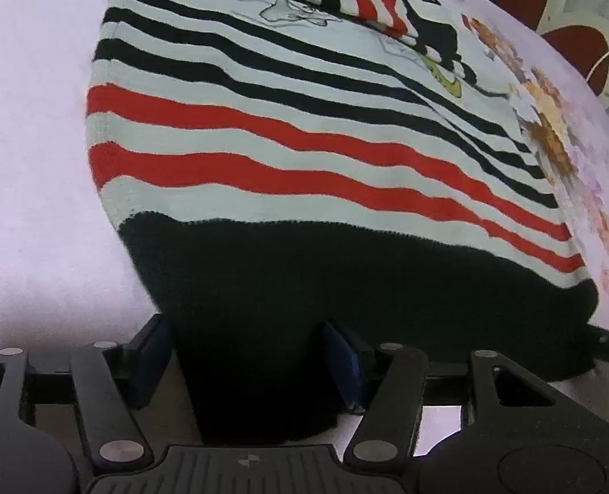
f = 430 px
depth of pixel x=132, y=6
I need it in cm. Its depth is about 21.1 centimetres.
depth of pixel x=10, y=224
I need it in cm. Its depth is about 12.3 centimetres.
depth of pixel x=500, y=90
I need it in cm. Its depth is about 44.5 centimetres.
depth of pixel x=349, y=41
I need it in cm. Its depth is about 31.8 centimetres.
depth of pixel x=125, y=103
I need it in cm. Its depth is about 17.6 centimetres.
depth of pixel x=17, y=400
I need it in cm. Its depth is about 6.5 centimetres.
